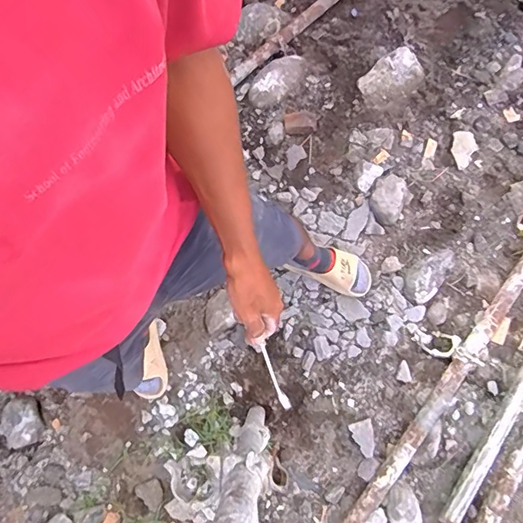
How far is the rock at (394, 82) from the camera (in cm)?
150.4
